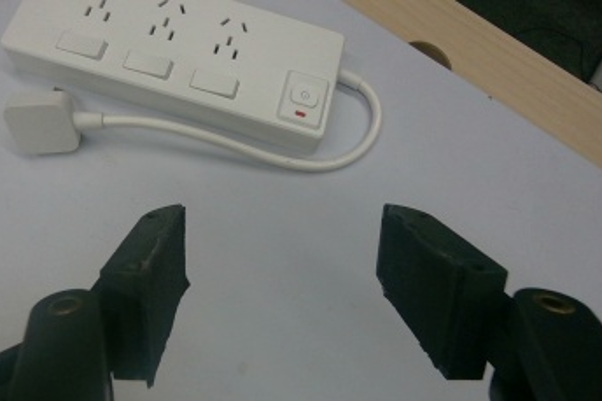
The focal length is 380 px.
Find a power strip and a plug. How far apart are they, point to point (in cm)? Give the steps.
Power strip: at (219, 62), depth ≈ 24.7 cm
Plug: at (42, 121), depth ≈ 22.0 cm
Offset in the image plane ≈ 11.0 cm
Depth offset = 24.7 - 22.0 = 2.7 cm
Straight-line distance = √(offset in the image plane² + depth offset²) = √(11.0² + 2.7²) = 11.3 cm
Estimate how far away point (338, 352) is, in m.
0.229
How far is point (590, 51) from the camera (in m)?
1.260
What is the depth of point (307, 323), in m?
0.231
